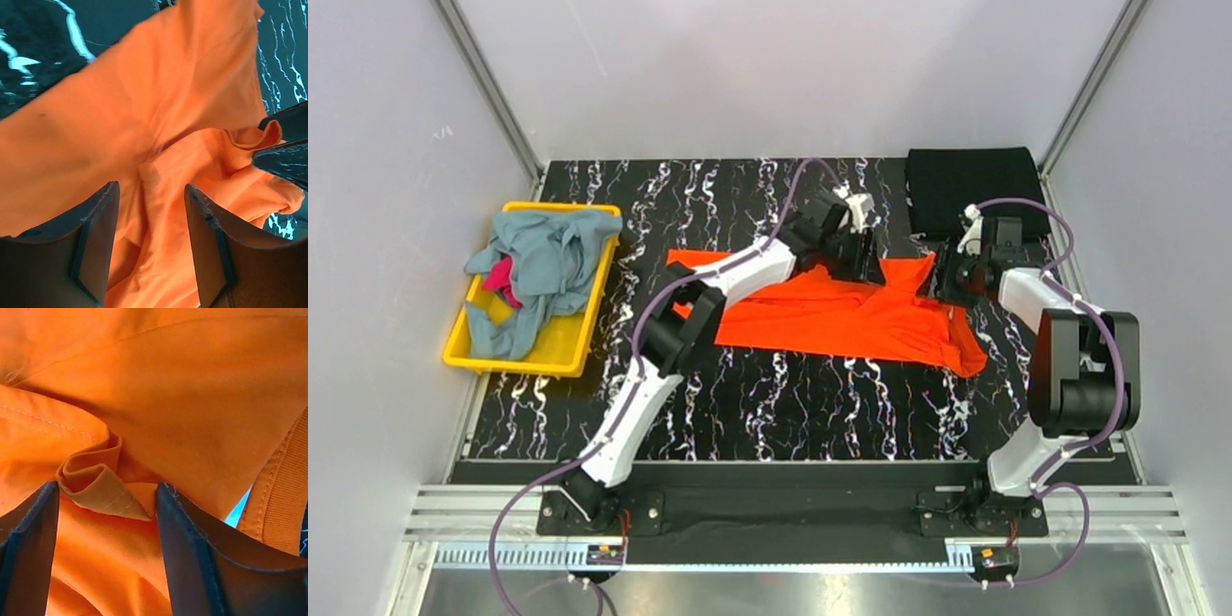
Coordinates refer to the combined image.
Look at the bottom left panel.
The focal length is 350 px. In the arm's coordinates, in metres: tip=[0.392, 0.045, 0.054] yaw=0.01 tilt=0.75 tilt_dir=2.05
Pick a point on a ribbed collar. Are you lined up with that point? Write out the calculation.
Ribbed collar: pixel (306, 468)
Spot straight below the gripper: (106, 489)
Error right in the image ≈ 0.080 m
Error up in the image ≈ 0.007 m
Image right, in the arm's axes = (cos(yaw), sin(yaw)) = (cos(0.01), sin(0.01)) = (1.000, 0.010)
Image up, in the arm's axes = (-sin(yaw), cos(yaw)) = (-0.010, 1.000)
Move = error right × image right + error up × image up = 0.080 × (1.000, 0.010) + 0.007 × (-0.010, 1.000) = (0.080, 0.008) m
Goal = tip + move = (0.392, 0.045) + (0.080, 0.008) = (0.472, 0.053) m
Distance to move = √(0.080² + 0.008²) = 0.080 m
Lined up (within 0.02 m)? 0.080 ≥ 0.02, so no
